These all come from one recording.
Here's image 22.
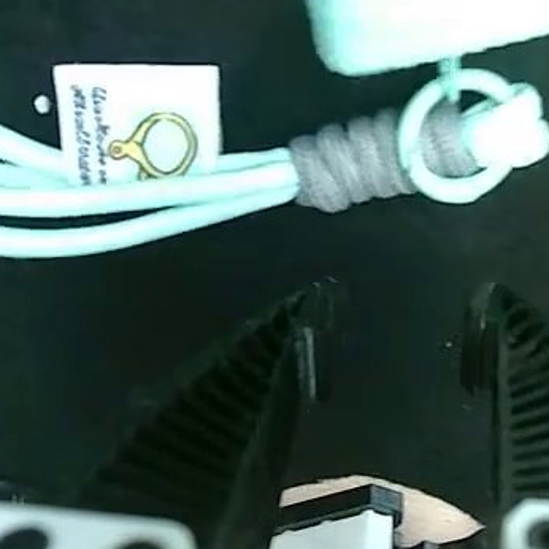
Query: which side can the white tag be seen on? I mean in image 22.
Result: left
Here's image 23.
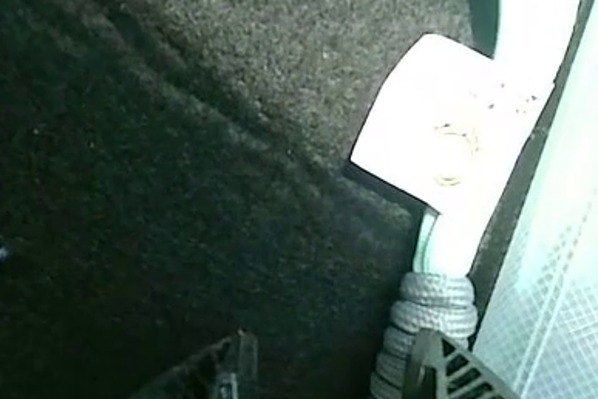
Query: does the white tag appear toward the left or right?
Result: right
